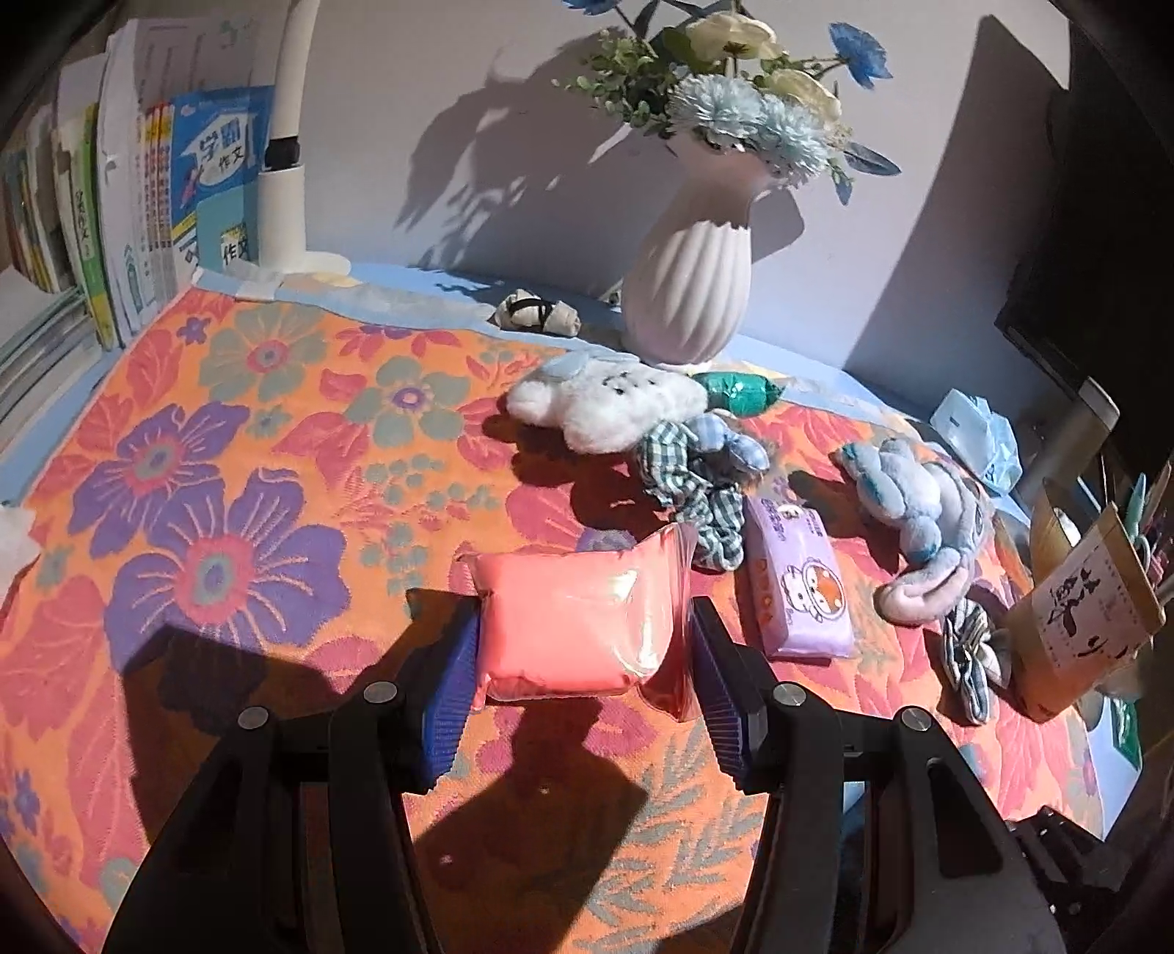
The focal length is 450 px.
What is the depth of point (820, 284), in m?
0.39
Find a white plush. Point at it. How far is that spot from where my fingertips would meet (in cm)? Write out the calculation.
Where the fingertips would meet: pixel (581, 607), depth ≈ 13.1 cm
White plush: pixel (610, 401), depth ≈ 18.2 cm
Ahead = object depth - fingertip depth = 18.2 - 13.1 = 5.1 cm
Right of the fingertips ≈ 1.1 cm
Down from the fingertips ≈ -7.1 cm
Straight-line distance = sqrt(ahead^2 + right^2 + down^2) = sqrt(5.1^2 + 1.1^2 + (-7.1)^2) = 8.8 cm
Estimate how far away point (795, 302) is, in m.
0.41
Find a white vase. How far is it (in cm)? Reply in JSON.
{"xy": [690, 287], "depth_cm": 26.6}
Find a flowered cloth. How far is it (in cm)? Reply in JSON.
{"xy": [243, 470], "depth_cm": 16.6}
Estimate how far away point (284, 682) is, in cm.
11.4
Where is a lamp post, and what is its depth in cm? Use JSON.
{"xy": [283, 177], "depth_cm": 25.5}
